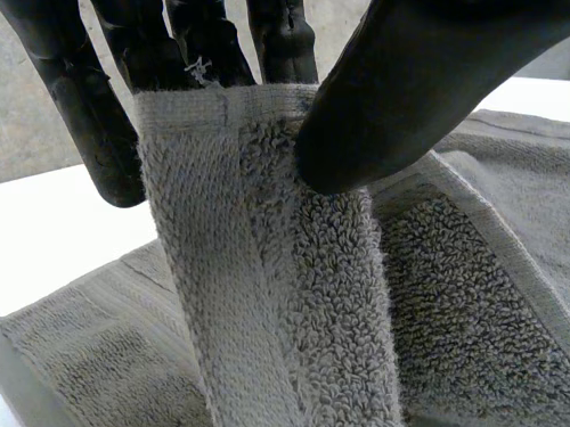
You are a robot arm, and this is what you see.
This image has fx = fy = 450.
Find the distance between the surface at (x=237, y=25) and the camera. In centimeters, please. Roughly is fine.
70 centimeters

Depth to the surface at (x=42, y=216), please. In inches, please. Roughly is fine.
19 inches

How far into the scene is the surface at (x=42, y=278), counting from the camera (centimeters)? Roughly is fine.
39 centimeters

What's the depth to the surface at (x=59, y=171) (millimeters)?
611 millimeters

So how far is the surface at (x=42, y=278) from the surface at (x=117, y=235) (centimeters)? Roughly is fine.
8 centimeters

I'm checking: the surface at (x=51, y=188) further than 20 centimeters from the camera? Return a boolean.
true

